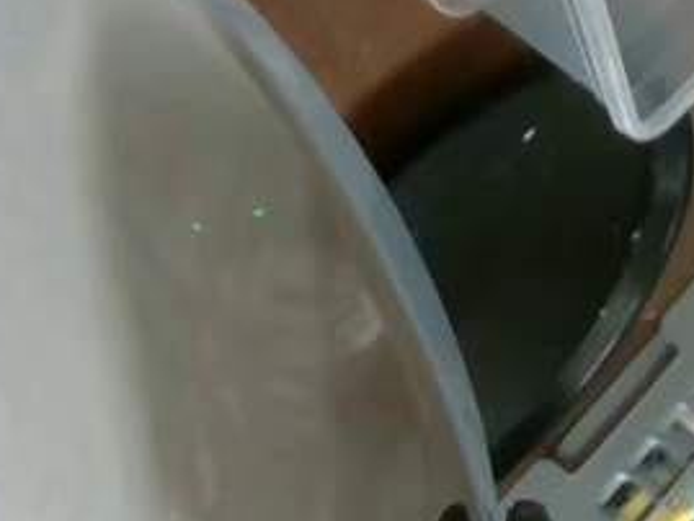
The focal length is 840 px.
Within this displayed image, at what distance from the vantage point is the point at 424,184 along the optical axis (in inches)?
14.35

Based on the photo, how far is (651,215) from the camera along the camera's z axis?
0.536 metres

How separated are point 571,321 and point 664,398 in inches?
7.30

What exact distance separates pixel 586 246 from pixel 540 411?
162mm

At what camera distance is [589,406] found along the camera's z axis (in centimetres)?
70.4

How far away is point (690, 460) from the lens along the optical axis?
26.16 inches

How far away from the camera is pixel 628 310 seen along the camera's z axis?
58.9 centimetres

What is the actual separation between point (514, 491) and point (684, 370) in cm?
18.1

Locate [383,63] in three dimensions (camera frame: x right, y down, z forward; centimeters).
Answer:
(1.4, -7.4, 31.7)

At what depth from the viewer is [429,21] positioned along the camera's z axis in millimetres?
319

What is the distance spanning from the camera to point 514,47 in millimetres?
358

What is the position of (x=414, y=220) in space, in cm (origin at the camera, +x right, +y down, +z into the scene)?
(3.1, -1.8, 37.9)

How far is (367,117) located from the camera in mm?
330

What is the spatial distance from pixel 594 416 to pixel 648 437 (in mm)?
50

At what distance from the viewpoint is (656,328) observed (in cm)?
71.1

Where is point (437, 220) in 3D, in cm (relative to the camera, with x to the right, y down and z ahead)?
(4.3, -1.9, 39.1)
